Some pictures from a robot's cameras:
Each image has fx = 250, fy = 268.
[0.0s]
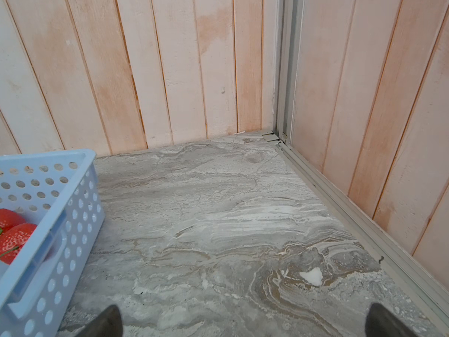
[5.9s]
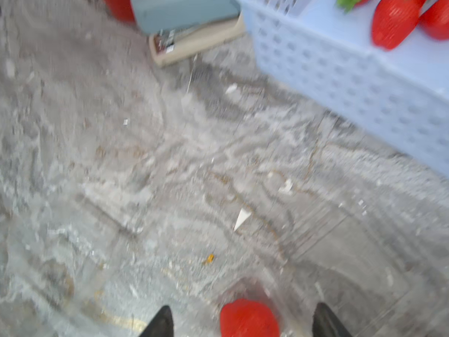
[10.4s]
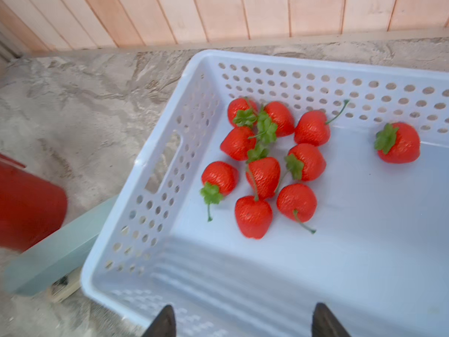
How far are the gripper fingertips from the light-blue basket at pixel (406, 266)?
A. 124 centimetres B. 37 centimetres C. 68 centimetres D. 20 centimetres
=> D
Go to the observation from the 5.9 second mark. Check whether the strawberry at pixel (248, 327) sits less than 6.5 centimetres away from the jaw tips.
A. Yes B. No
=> B
